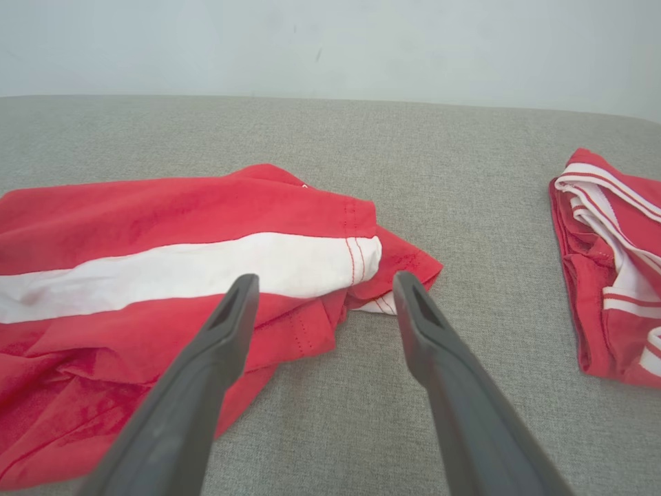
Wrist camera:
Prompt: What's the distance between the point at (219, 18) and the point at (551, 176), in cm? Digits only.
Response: 51.2

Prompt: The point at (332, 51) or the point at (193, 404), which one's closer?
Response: point at (193, 404)

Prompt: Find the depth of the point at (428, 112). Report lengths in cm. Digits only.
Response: 38.4

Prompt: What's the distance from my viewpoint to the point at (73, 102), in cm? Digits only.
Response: 44.3

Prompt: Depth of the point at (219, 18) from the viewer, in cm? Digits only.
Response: 52.3

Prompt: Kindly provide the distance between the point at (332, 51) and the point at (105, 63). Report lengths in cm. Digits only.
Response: 40.0

